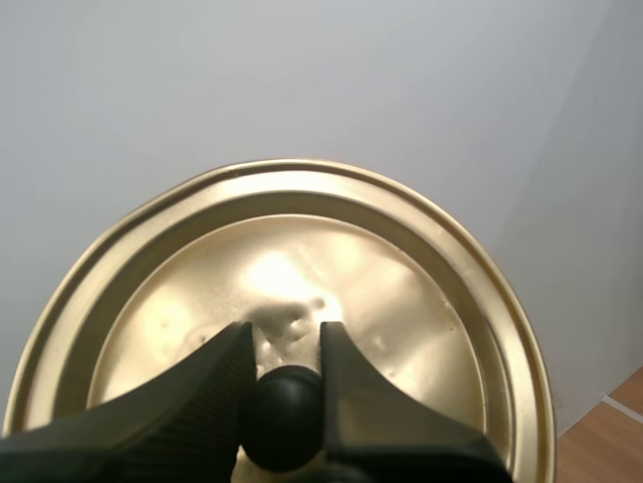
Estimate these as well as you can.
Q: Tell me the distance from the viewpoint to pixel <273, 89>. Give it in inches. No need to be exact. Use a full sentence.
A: Relative to the camera, pixel <273, 89> sits at a depth of 13 in.
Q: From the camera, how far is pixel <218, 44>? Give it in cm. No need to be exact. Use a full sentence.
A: Pixel <218, 44> sits 32 cm from the camera.
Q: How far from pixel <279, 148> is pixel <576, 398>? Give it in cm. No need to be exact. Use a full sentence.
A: The distance separating pixel <576, 398> and pixel <279, 148> is roughly 59 cm.
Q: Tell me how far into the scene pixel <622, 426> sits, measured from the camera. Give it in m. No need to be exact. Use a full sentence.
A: Pixel <622, 426> is at a depth of 0.57 m.
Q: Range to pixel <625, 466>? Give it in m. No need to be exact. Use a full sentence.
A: Looking through the camera, pixel <625, 466> is about 0.53 m away.
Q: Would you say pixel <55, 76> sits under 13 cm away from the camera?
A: No.
